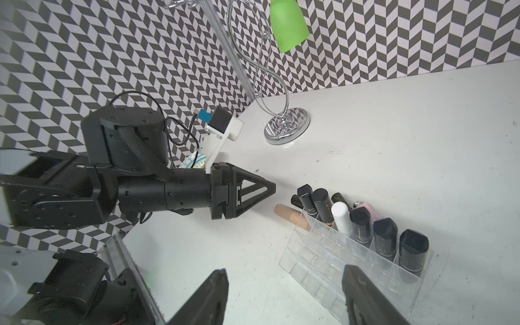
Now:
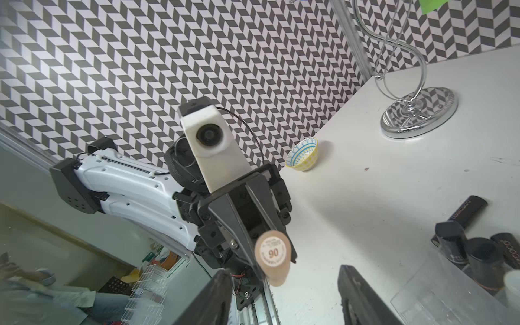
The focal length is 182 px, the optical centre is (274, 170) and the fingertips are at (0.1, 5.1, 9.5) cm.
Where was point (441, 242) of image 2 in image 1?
[302, 201]
